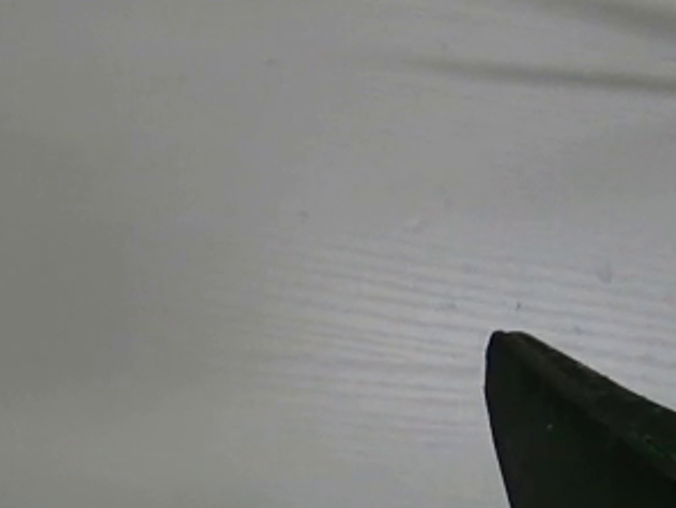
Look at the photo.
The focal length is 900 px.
Prompt: Compare the depth of point (557,322) and point (603,442); which is closer to the camera? Reply in plain English.
Response: Point (603,442).

Prompt: Guess how far point (449,79) is from the lens. Report lengths in cm. Reply in plain English.
Response: The camera is 31.6 centimeters from point (449,79).

Prompt: What's the z-distance of point (477,463) from the camera? Report lengths in cm. Reply in plain English.
Response: Somewhere near 28.4 centimeters.

Prompt: Tell me if point (106,350) is nearer to the camera than 20 centimeters. Write 1 for yes and 0 for no.
Response: 0

Prompt: What is the distance between the camera and point (318,290)? Report lengths in cm. Reply in plain English.
Response: I'd say 28.8 centimeters.

Prompt: Point (136,219) is how far from the camera? Report lengths in cm. Reply in plain English.
Response: About 28.2 centimeters.

